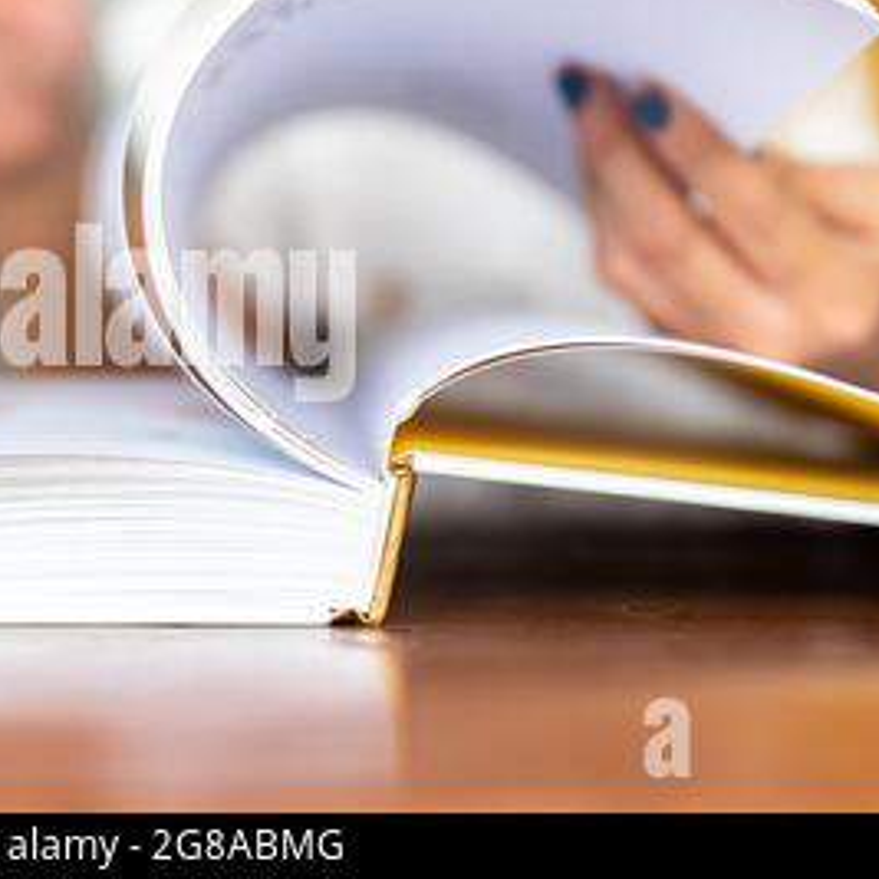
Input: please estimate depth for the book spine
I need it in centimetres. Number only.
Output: 43.7
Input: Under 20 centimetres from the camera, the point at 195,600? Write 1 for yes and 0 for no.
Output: 0
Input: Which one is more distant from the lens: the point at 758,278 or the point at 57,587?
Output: point at 758,278
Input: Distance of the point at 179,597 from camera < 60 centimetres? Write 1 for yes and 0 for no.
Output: 1
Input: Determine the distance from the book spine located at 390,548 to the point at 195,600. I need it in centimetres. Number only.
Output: 3.2
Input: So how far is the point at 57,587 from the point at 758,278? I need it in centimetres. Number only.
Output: 16.5
